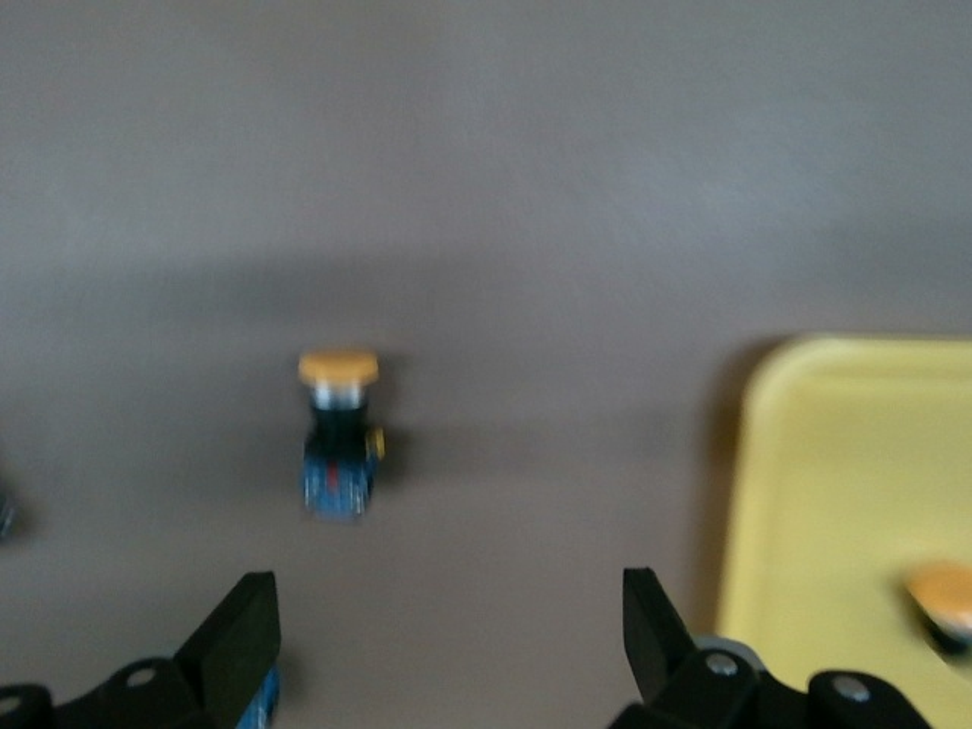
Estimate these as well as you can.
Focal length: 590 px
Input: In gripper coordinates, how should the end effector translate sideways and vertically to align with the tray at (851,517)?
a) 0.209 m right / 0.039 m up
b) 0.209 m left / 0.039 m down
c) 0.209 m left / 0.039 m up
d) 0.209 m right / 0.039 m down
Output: d
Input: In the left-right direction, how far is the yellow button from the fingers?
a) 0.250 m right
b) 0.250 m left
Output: a
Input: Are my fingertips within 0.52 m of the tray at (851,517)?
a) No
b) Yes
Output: b
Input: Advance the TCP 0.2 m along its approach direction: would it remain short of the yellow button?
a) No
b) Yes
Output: a
